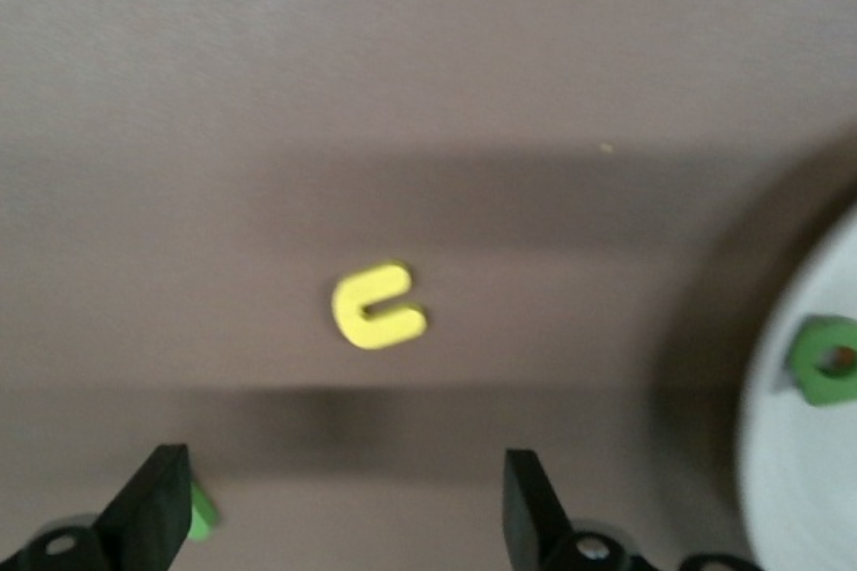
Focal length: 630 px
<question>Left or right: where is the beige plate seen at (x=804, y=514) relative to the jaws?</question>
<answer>right</answer>
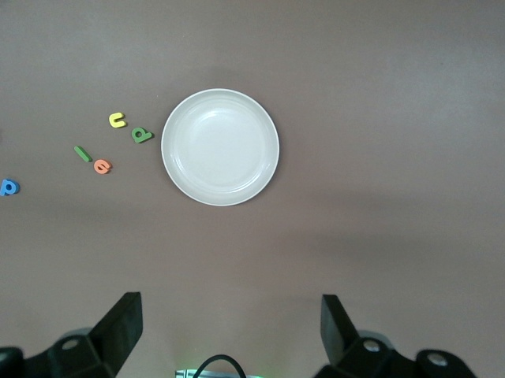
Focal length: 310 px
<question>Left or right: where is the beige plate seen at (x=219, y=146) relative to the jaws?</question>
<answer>left</answer>
